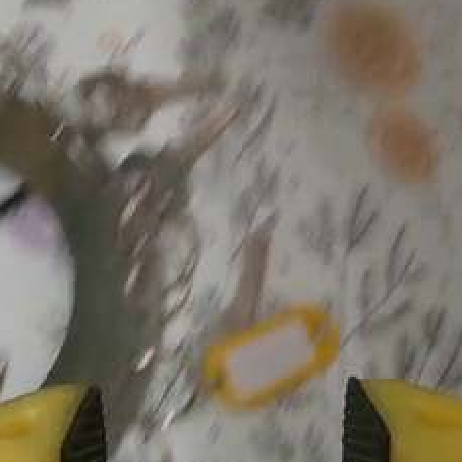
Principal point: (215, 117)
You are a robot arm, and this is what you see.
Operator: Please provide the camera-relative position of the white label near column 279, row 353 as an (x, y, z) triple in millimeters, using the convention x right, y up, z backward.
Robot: (21, -76, -255)
